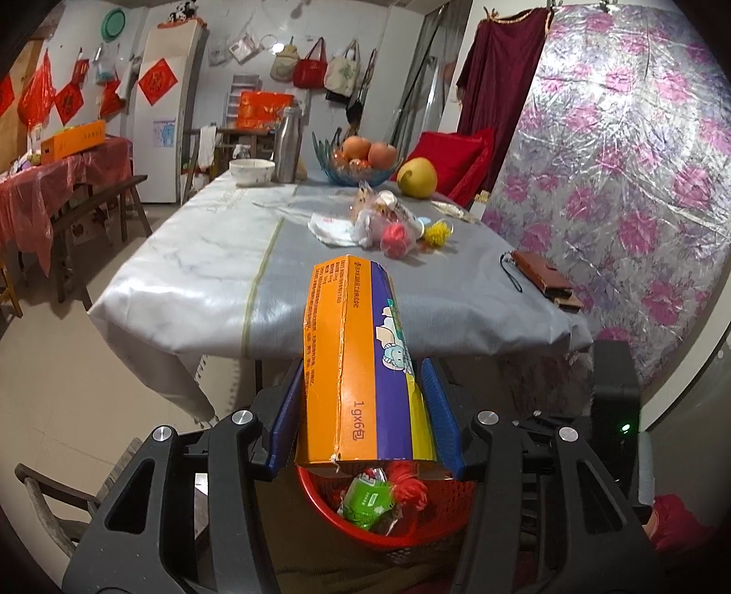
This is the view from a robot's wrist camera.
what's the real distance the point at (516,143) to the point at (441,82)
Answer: The point at (516,143) and the point at (441,82) sit about 45.2 inches from each other.
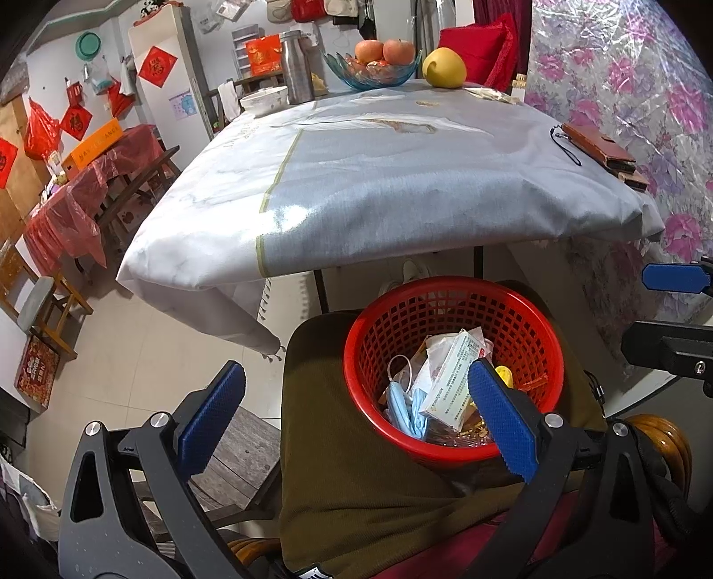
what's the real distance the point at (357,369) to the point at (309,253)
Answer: The point at (357,369) and the point at (309,253) sit about 4.1 inches from each other.
